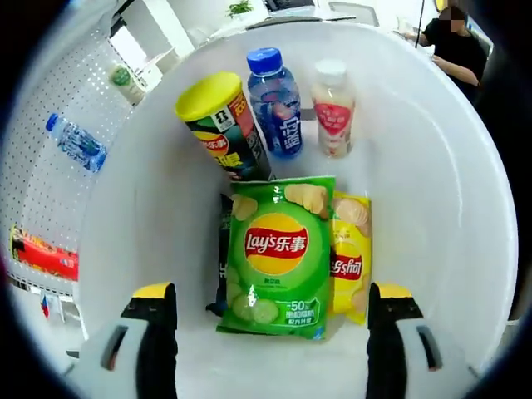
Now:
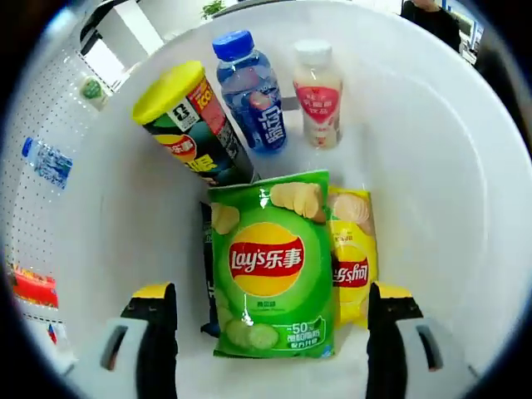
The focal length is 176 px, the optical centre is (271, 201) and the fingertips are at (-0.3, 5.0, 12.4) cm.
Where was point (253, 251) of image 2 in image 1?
[266, 235]
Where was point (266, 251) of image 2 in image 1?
[277, 236]
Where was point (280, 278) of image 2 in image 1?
[286, 259]
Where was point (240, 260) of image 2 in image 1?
[254, 242]
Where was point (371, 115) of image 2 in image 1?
[379, 131]
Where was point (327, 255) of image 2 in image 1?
[327, 248]
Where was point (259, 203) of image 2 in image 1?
[272, 198]
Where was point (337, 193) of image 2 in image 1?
[342, 197]
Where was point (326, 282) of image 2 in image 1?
[324, 269]
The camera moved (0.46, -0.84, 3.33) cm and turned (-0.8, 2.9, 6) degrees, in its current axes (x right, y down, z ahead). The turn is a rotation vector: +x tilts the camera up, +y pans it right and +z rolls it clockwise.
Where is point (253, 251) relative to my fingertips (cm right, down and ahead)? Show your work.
In image 1: (266, 235)
Lens distortion: small
Corrected for the turn = (266, 235) rotated by (0.8, -2.9, -6) degrees = (261, 233)
Shift in y = 233 - 251 = -18 px
Pixels from centre = 233 - 201 = 32 px
Depth = (focal length * move down - pixels from centre * move ahead) / shift = (176 * (-0.84) - 32 * 3.33) / (-18) = (-147.84 - 106.56) / (-18) = -254.4 / (-18) = 14.1 cm
Right of the camera = (x - centre x) * depth / focal length = (253 - 271) * 14.1 / 176 = -1.4 cm
Down from the camera = (y - centre y) * depth / focal length = (251 - 201) * 14.1 / 176 = 4.0 cm
Offset = (right, down, depth) - fingertips = (-1.4, 4.0, 14.1) - (-0.3, 5.0, 12.4) = (-1.1, -1.0, 1.7) cm
Is that point where the fingertips would close? no
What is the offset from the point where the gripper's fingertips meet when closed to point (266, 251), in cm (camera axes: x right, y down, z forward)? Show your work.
In image 1: (277, 236)
Lens distortion: small
Corrected for the turn = (277, 236) rotated by (0.8, -2.9, -6) degrees = (272, 233)
Shift in y = 233 - 251 = -18 px
Pixels from centre = 233 - 201 = 32 px
Depth = (focal length * move down - pixels from centre * move ahead) / shift = (176 * (-0.84) - 32 * 3.33) / (-18) = (-147.84 - 106.56) / (-18) = -254.4 / (-18) = 14.1 cm
Right of the camera = (x - centre x) * depth / focal length = (266 - 271) * 14.1 / 176 = -0.4 cm
Down from the camera = (y - centre y) * depth / focal length = (251 - 201) * 14.1 / 176 = 4.0 cm
Offset = (right, down, depth) - fingertips = (-0.4, 4.0, 14.1) - (-0.3, 5.0, 12.4) = (-0.1, -1.0, 1.7) cm
Is that point where the fingertips would close? no
